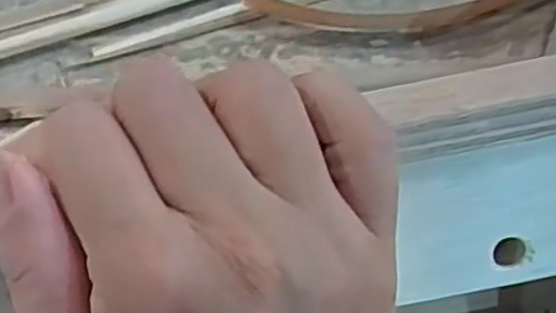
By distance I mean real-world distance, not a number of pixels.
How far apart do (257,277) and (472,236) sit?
0.070 metres

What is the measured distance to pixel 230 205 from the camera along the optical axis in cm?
15.2

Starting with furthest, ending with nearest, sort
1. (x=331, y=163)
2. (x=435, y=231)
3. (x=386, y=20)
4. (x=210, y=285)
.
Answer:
(x=386, y=20), (x=435, y=231), (x=331, y=163), (x=210, y=285)

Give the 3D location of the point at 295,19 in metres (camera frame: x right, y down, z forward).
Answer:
(0.014, -0.110, 0.591)

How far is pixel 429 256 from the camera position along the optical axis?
7.67 inches

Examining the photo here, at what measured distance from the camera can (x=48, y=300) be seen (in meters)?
0.158

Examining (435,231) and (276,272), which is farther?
(435,231)

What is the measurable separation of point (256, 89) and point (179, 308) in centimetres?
5.2

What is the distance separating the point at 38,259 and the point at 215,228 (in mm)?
41

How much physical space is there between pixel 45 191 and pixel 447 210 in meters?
0.101

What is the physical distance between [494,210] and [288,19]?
1.382ft

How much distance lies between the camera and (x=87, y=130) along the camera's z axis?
0.161m

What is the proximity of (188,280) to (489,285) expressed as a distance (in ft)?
0.289

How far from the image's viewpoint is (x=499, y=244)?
7.62 inches

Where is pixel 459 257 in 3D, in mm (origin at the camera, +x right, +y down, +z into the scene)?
(47, 27, 194)

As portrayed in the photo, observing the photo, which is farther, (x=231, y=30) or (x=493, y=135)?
(x=231, y=30)

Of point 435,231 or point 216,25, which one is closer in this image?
point 435,231

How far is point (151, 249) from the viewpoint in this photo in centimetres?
14.6

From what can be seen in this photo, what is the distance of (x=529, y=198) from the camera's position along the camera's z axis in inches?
7.58

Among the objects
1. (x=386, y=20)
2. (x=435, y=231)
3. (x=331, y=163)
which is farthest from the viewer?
(x=386, y=20)

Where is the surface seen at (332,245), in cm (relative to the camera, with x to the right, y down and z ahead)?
(1.2, 1.9, 15.9)

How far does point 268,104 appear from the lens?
16.4 centimetres

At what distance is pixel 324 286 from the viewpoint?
157 millimetres
